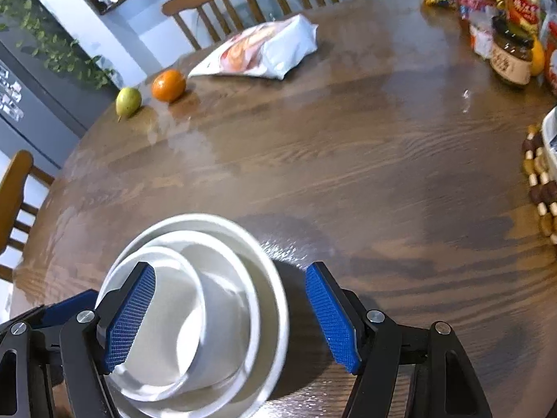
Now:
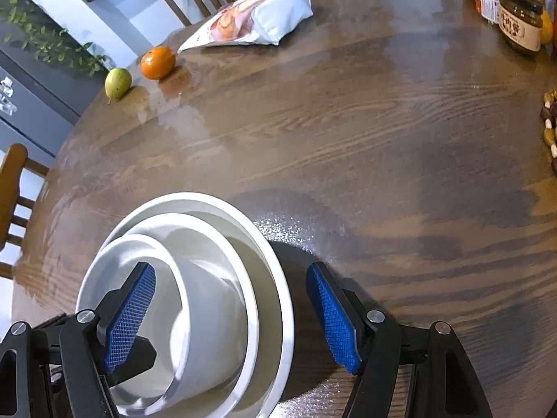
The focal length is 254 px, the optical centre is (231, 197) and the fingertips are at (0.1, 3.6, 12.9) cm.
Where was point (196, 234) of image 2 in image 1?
[207, 249]
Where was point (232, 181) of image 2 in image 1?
[236, 205]
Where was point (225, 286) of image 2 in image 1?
[230, 296]
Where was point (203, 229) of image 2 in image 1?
[215, 245]
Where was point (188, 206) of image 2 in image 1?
[200, 225]
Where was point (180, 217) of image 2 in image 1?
[193, 234]
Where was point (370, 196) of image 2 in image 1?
[357, 223]
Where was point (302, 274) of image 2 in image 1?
[296, 289]
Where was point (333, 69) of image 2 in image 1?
[332, 105]
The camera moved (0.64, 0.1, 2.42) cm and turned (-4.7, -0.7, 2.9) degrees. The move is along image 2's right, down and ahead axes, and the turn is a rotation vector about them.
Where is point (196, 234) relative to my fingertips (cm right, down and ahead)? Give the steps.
Match in image 1: (207, 249)
Lens distortion: small
With the camera's turn undone = (207, 249) rotated by (4.7, 0.7, -2.9) degrees = (213, 229)
Disparity in x = 213 - 196 = 17 px
Pixels from centre = 213 - 231 = -18 px
Depth = (focal length * move right - pixels from centre * move ahead) / disparity = (254 * 0.64 - (-18) * 2.42) / 17 = (162.56 - (-43.56)) / 17 = 206.12 / 17 = 12.1 cm
Right of the camera = (x - centre x) * depth / focal length = (196 - 231) * 12.1 / 254 = -1.7 cm
Down from the camera = (y - centre y) * depth / focal length = (234 - 197) * 12.1 / 254 = 1.8 cm
Offset = (right, down, depth) - fingertips = (-1.7, 1.8, 12.1) - (0.1, 3.6, 12.9) = (-1.8, -1.8, -0.8) cm
Between the fingers? no
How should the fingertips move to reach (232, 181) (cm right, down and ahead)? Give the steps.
Match in image 1: (236, 205)
Lens distortion: small
With the camera's turn undone = (236, 205) rotated by (4.7, 0.7, -2.9) degrees = (239, 184)
Disparity in x = 239 - 232 = 7 px, too small to triangulate
Depth: about 20.0 cm
Right of the camera = (x - centre x) * depth / focal length = (232 - 231) * 20.0 / 254 = 0.1 cm
Down from the camera = (y - centre y) * depth / focal length = (181 - 197) * 20.0 / 254 = -1.3 cm
Offset = (right, down, depth) - fingertips = (0.1, -1.3, 20.0) - (0.1, 3.6, 12.9) = (0.0, -4.9, 7.1) cm
Between the fingers? no
